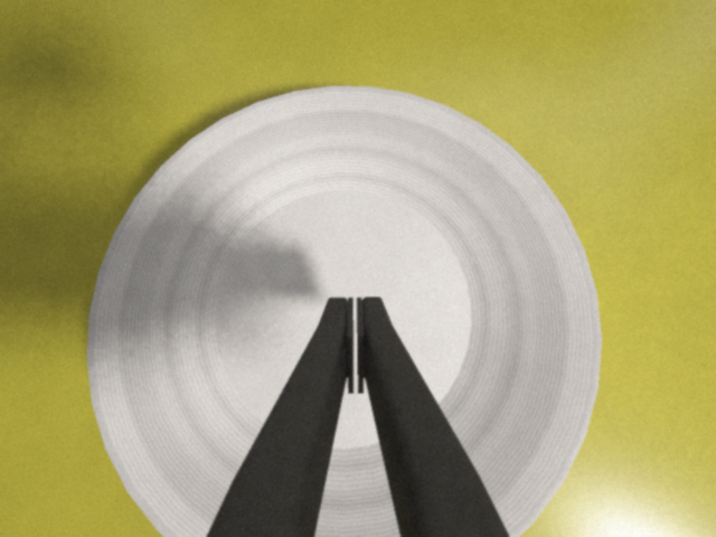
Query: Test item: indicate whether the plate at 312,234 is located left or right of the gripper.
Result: left
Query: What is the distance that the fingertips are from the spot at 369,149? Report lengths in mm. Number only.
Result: 94
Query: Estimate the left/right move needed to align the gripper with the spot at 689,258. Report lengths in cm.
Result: right 16.6
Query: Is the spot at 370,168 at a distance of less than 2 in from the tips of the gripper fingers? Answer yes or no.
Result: no
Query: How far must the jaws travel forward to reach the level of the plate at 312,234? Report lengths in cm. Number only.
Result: 5.7
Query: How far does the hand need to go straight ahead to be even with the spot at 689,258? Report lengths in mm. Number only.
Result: 43
